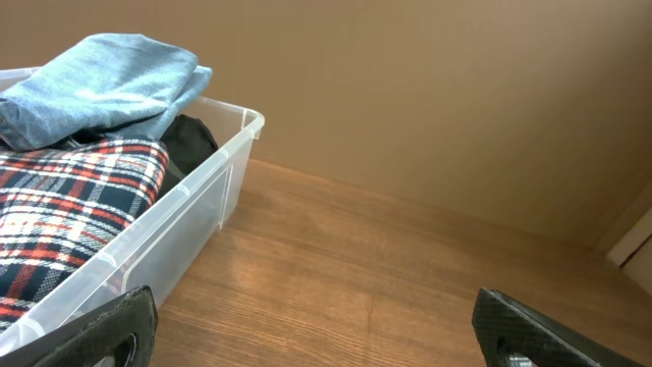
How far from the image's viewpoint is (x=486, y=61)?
1.678ft

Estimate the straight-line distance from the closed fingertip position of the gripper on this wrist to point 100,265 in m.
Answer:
0.12

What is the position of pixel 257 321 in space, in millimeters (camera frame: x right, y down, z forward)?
(-61, 130, 307)

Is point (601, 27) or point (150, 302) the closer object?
point (150, 302)

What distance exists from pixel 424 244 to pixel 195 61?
40.7cm

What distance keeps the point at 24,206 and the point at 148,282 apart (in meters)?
0.09

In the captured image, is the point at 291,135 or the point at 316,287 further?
the point at 291,135

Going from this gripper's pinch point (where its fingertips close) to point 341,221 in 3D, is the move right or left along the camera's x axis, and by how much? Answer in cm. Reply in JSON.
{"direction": "right", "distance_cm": 2.9}

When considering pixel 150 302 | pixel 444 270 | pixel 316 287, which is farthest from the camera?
pixel 444 270

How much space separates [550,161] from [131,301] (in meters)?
0.66

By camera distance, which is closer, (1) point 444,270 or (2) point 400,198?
(1) point 444,270

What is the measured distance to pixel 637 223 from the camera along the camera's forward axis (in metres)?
0.58

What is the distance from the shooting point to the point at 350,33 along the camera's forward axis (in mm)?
519

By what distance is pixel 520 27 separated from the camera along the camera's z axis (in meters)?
0.48

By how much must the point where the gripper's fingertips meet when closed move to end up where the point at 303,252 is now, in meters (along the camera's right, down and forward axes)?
(-0.025, 0.053, 0.320)

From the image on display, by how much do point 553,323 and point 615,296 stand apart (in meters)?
0.60

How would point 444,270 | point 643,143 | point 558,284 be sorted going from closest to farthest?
point 444,270
point 558,284
point 643,143

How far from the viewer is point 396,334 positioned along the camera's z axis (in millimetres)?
333

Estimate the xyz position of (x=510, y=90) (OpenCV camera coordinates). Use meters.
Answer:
(0.300, -0.147, 0.524)

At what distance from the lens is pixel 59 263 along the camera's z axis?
18.7 cm

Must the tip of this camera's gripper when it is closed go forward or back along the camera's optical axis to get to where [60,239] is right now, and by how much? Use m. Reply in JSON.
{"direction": "forward", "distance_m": 0.100}

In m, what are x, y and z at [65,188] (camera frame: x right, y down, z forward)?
(-0.173, 0.004, 0.221)

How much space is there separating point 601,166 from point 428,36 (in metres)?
0.37

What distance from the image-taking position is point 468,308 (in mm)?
394

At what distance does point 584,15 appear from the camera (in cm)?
46.9

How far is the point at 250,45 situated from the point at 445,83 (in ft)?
1.07

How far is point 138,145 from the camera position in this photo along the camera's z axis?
0.28m
